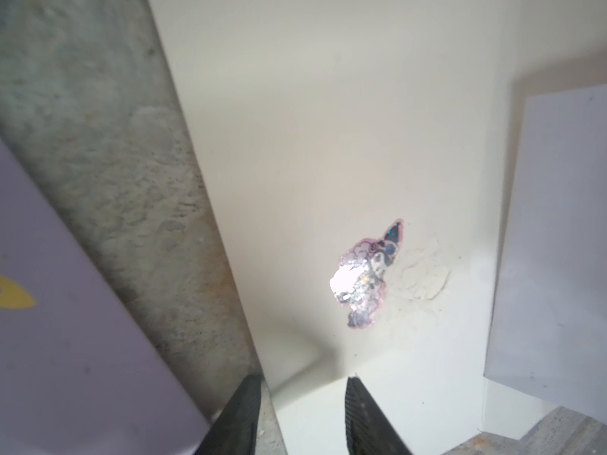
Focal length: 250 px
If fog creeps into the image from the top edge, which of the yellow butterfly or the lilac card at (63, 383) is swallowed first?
the yellow butterfly
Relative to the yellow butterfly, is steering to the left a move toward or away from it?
toward
